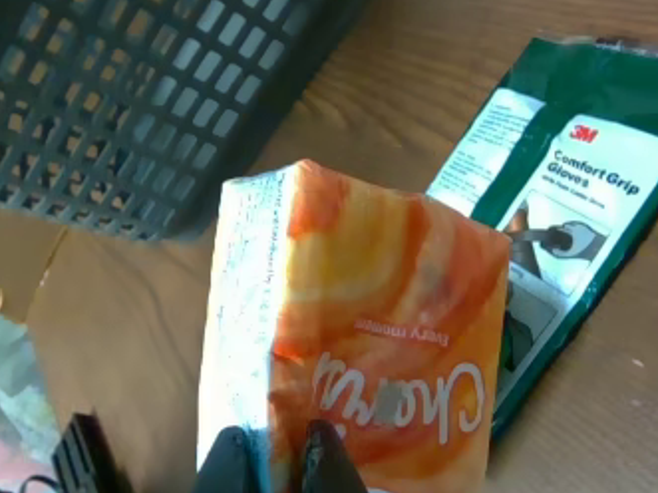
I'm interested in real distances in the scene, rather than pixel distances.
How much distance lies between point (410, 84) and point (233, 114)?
0.537 feet

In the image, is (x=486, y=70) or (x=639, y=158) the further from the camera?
(x=486, y=70)

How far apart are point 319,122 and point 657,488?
37.8 cm

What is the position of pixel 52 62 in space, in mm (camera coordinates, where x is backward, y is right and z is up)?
(-462, -206, 137)

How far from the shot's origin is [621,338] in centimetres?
31.6

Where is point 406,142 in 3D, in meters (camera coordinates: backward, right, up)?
(-0.471, 0.054, 0.075)

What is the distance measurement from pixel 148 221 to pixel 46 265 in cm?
45.2

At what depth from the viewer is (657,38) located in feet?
1.166

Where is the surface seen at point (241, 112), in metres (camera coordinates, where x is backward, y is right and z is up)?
(-0.569, -0.079, 0.119)

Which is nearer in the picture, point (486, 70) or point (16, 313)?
point (486, 70)

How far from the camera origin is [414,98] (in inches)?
18.92

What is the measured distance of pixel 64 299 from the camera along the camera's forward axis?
86.9cm

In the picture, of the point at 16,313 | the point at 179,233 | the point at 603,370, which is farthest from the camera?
the point at 16,313

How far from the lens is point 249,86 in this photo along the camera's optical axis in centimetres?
55.7

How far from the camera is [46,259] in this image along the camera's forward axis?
3.139 ft

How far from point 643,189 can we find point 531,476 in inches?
5.81

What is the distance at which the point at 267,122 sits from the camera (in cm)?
58.9

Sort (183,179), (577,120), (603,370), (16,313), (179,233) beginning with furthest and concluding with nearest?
1. (16,313)
2. (179,233)
3. (183,179)
4. (577,120)
5. (603,370)

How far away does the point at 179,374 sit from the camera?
0.584 m

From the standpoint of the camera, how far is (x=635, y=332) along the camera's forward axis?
312 mm

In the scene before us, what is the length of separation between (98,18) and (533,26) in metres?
0.302
